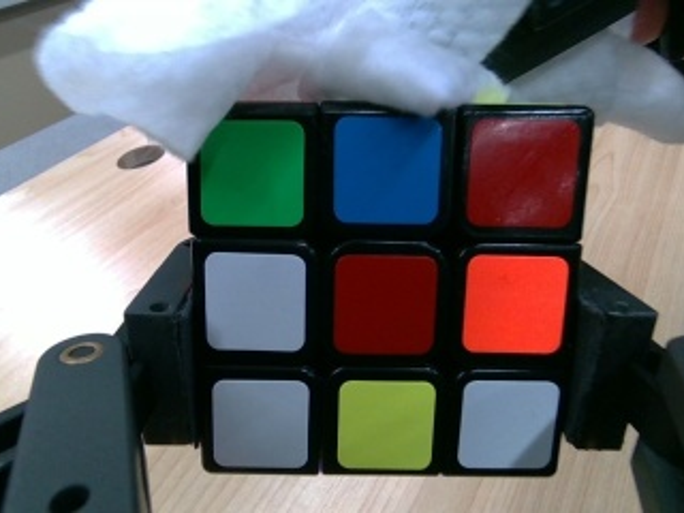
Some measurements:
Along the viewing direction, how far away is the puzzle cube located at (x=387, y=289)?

Around 7.7cm.

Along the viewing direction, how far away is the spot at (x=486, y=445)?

Around 8.2cm.

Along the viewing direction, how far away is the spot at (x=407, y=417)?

Around 8.1cm.

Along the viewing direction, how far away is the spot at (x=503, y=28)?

Around 7.3cm.

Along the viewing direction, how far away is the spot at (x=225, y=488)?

Around 19.7cm.

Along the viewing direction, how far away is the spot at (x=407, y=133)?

Around 7.2cm.

